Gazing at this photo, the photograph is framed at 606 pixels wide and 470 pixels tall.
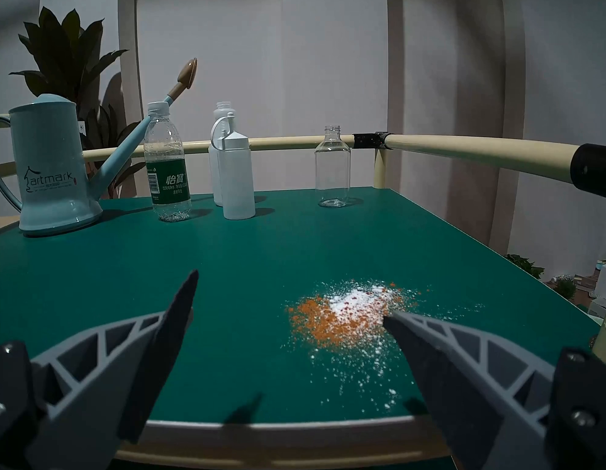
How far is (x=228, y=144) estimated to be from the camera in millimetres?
427

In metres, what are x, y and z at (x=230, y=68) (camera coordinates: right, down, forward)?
(-0.379, -0.881, 1.483)

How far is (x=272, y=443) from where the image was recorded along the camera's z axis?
131 millimetres

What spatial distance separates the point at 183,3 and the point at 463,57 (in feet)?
5.121

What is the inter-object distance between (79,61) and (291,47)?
3.149 feet

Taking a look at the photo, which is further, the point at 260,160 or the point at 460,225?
the point at 460,225

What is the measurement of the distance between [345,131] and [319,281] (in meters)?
1.317

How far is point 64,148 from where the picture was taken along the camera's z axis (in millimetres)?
410

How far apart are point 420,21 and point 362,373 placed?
1905mm

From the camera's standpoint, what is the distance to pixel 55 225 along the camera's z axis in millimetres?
409

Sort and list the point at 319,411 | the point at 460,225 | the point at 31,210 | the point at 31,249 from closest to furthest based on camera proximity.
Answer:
the point at 319,411 < the point at 31,249 < the point at 31,210 < the point at 460,225

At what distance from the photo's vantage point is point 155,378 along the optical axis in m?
0.085

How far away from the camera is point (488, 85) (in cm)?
158.3

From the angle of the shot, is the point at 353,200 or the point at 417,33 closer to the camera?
the point at 353,200

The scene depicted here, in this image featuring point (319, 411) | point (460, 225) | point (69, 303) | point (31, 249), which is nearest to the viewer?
point (319, 411)

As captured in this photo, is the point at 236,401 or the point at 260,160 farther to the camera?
the point at 260,160

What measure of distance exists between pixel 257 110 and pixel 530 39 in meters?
1.541

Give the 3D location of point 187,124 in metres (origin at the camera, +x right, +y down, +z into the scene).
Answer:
(-0.633, -0.605, 1.559)

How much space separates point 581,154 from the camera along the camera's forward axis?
16.3cm

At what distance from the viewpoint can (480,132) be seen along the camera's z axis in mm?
1664

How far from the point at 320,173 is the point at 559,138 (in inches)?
71.43

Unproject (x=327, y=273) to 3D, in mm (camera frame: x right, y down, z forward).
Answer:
(23, 37, 279)

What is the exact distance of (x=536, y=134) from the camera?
4.880 feet
